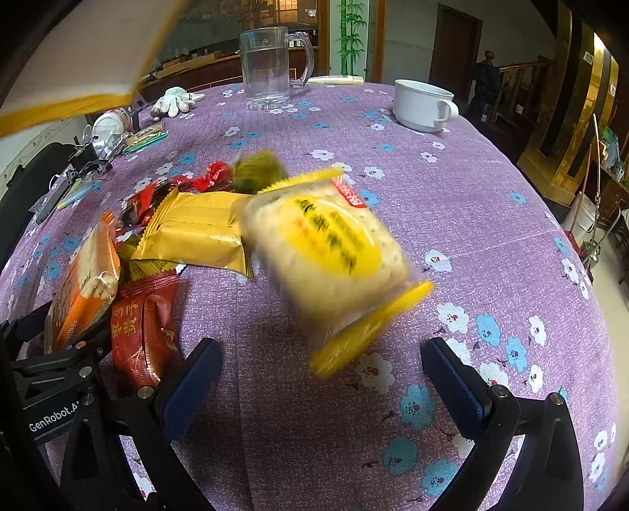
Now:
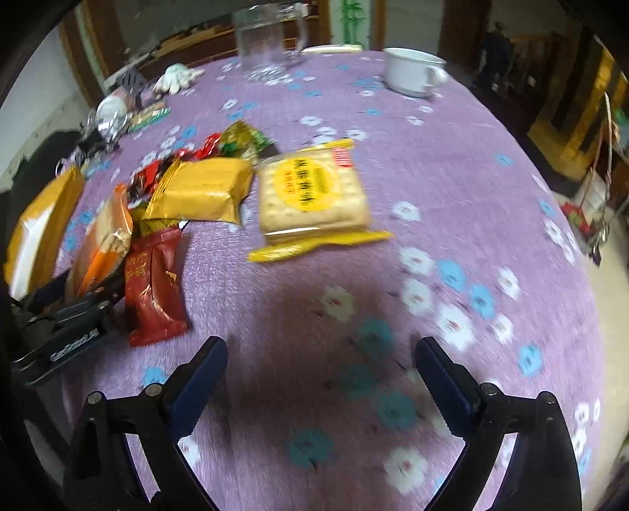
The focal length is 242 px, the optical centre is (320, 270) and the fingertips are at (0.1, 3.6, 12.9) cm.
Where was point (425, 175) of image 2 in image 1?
[448, 218]
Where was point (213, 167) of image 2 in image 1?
[217, 203]
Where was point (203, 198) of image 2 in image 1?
[207, 241]
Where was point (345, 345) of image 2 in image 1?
[385, 417]
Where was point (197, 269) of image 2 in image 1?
[199, 326]
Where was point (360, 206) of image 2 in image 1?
[397, 260]
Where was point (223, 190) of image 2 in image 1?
[231, 234]
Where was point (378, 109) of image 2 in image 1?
[391, 144]
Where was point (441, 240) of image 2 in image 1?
[473, 292]
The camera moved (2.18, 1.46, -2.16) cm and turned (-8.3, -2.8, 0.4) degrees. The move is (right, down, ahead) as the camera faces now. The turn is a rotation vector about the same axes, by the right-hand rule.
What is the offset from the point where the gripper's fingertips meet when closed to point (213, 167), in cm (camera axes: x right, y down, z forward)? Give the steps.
Same point in image 1: (217, 203)
Lens distortion: too large to triangulate
Depth by eye ≈ 15.3 cm
Right of the camera ≈ -7.9 cm
Down from the camera ≈ -7.6 cm
Offset = (right, down, depth) − fingertips = (-7.9, -7.6, 15.3) − (0.1, 3.6, 12.9) = (-8.0, -11.2, 2.4) cm
Would closing now pinch that exact spot? no
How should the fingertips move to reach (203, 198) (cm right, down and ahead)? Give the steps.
Same point in image 1: (207, 241)
Lens distortion: too large to triangulate
Depth by eye ≈ 14.2 cm
Right of the camera ≈ -7.8 cm
Down from the camera ≈ -4.8 cm
Offset = (right, down, depth) − fingertips = (-7.8, -4.8, 14.2) − (0.1, 3.6, 12.9) = (-7.9, -8.4, 1.3) cm
Would closing now pinch that exact spot? no
